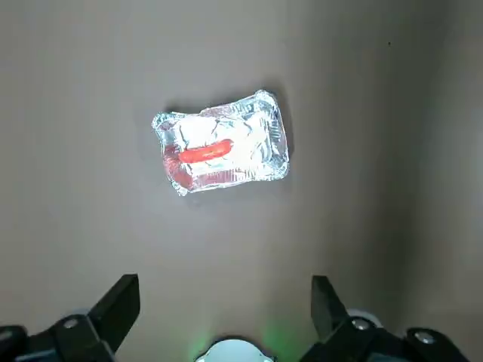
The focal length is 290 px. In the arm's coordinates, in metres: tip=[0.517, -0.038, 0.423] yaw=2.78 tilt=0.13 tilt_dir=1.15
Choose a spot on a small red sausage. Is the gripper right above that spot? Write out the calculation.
Small red sausage: pixel (216, 150)
Spot straight below the gripper: (243, 156)
Error right in the picture: about -0.050 m
Error up in the picture: about 0.013 m
Picture right, in the arm's axes = (cos(yaw), sin(yaw)) = (cos(2.78), sin(2.78)) = (-0.935, 0.354)
Picture up, in the arm's axes = (-sin(yaw), cos(yaw)) = (-0.354, -0.935)
Move = error right * picture right + error up * picture up = -0.050 * (-0.935, 0.354) + 0.013 * (-0.354, -0.935) = (0.042, -0.030) m
Target = tip + move = (0.517, -0.038) + (0.042, -0.030) = (0.559, -0.068) m
Length of the move = sqrt(0.042^2 + (-0.030)^2) = 0.052 m
Lined up (within 0.02 m)? 0.052 >= 0.02, so no
